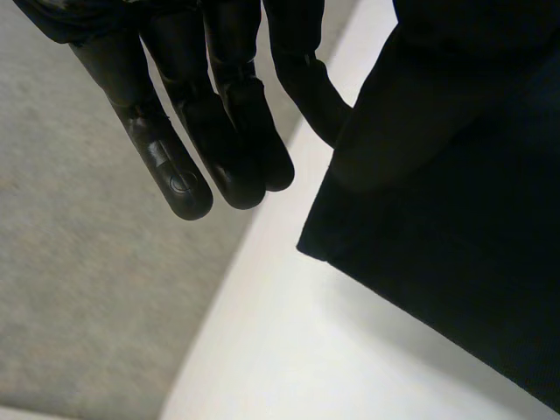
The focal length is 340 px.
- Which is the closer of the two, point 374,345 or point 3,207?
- point 374,345
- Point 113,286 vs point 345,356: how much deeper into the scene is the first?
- 27.5 cm
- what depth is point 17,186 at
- 52.9 cm
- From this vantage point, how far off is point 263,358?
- 43.1 cm
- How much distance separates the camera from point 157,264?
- 62.2 cm
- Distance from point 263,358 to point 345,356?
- 14.7 cm
